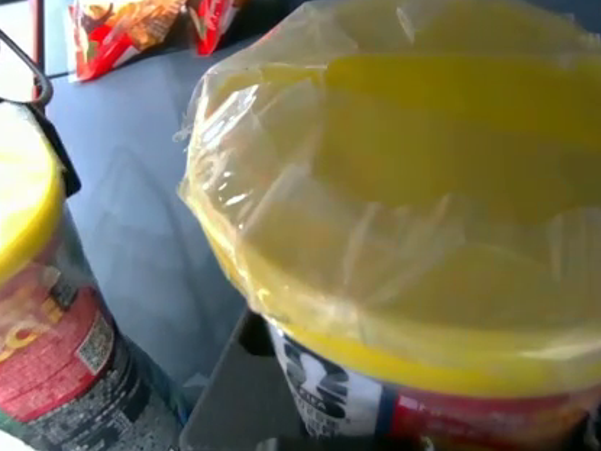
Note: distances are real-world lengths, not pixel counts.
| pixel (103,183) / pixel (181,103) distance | 11.9 cm |
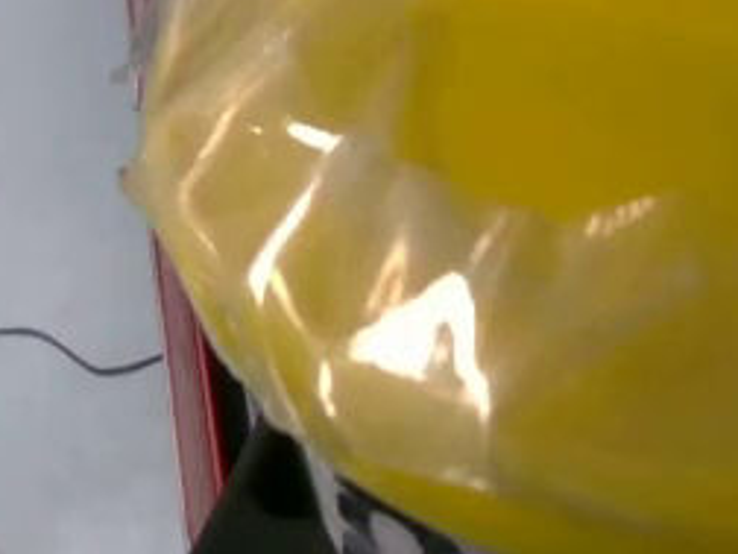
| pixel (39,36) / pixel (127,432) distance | 73.7 cm |
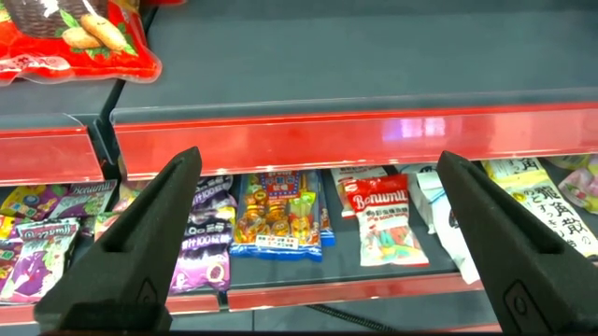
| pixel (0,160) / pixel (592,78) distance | 43.5 cm |
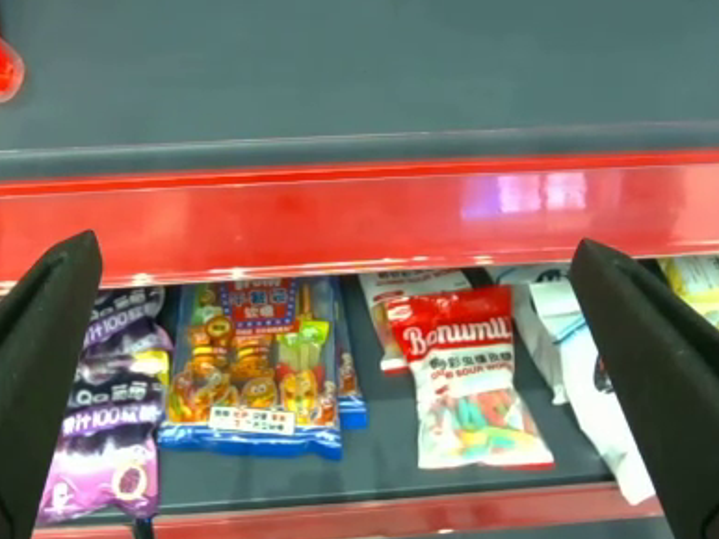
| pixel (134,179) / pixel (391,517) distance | 25.3 cm |
